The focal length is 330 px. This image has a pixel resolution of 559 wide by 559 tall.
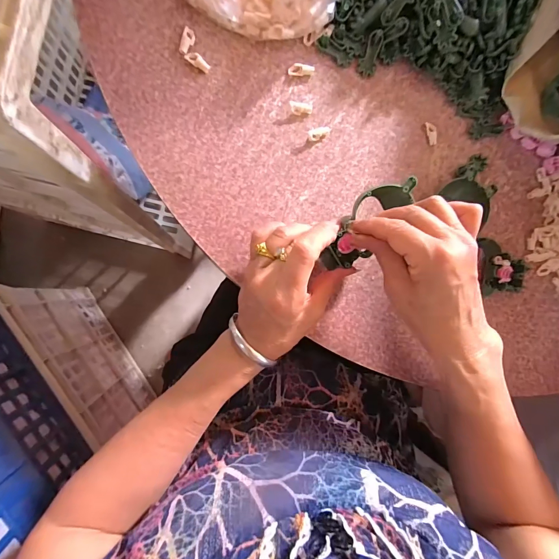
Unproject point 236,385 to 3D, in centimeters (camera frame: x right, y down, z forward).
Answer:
(-3.8, 9.4, 29.2)

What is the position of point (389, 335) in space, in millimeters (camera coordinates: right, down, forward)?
(114, 58, 343)

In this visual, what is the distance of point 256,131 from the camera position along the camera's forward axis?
12.67 inches

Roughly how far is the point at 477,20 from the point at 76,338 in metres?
0.901

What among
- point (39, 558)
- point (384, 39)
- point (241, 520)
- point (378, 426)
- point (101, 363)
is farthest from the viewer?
point (101, 363)

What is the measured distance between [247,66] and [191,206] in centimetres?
14.8

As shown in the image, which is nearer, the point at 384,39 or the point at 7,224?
the point at 384,39

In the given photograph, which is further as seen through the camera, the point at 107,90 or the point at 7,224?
the point at 7,224

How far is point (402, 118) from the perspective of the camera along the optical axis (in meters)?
0.350

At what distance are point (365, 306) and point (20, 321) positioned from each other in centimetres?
63.3

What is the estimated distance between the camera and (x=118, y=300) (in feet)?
3.292

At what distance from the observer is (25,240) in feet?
3.069

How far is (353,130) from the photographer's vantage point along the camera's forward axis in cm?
34.0

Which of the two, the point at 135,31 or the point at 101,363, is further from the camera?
the point at 101,363

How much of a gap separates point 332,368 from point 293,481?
0.173 meters

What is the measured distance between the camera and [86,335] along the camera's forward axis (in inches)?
32.98

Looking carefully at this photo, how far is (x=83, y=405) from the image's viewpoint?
63.5 cm

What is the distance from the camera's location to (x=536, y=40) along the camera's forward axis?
33.0 centimetres

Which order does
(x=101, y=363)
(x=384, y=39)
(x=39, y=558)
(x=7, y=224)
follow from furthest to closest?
1. (x=7, y=224)
2. (x=101, y=363)
3. (x=384, y=39)
4. (x=39, y=558)

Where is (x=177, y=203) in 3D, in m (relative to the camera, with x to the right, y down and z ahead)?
(-0.095, -0.070, 0.307)

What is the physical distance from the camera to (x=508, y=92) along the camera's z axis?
0.347 meters

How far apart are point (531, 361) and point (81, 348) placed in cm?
84.7

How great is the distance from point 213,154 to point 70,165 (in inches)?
4.77
